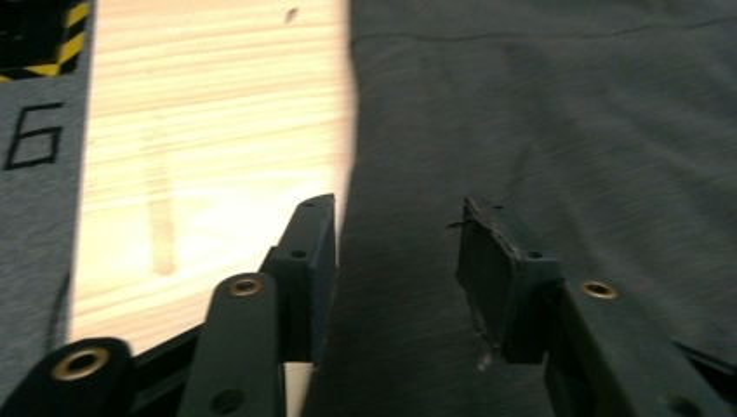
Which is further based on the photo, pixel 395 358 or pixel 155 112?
pixel 155 112

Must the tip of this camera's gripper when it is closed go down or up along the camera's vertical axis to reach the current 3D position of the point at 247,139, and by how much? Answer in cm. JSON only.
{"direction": "up", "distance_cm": 4.0}

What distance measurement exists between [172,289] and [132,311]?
0.048ft

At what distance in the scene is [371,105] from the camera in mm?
190

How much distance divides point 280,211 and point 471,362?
0.093 m

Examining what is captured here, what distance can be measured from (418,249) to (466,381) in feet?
0.165

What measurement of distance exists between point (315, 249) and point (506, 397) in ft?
0.295

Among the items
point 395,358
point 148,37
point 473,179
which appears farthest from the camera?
point 148,37

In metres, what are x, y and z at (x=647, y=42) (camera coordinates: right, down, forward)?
(0.175, -0.105, 0.235)

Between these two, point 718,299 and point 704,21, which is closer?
point 718,299

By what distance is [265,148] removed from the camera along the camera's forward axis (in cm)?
17.4

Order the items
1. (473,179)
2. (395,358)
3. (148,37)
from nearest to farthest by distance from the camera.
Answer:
1. (395,358)
2. (473,179)
3. (148,37)

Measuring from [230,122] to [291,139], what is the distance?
0.031 m

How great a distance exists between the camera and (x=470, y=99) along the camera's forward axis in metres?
0.198

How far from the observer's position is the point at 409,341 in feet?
0.431

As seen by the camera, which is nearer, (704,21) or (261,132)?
(261,132)

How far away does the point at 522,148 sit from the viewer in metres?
0.182

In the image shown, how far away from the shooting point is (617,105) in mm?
203

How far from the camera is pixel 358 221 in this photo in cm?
15.5

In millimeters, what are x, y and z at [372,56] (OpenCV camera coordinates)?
(2, -86, 212)

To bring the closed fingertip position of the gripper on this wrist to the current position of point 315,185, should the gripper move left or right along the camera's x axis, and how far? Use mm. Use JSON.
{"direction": "left", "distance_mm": 33}

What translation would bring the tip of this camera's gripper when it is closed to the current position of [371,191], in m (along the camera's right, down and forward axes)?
(-0.009, -0.015, 0.049)

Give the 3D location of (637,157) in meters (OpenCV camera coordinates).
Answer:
(0.132, -0.025, 0.184)

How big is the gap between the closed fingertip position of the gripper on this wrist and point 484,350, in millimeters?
54

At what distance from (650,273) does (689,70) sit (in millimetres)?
150

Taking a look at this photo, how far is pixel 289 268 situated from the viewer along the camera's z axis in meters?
0.074

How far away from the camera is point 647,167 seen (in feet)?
0.593
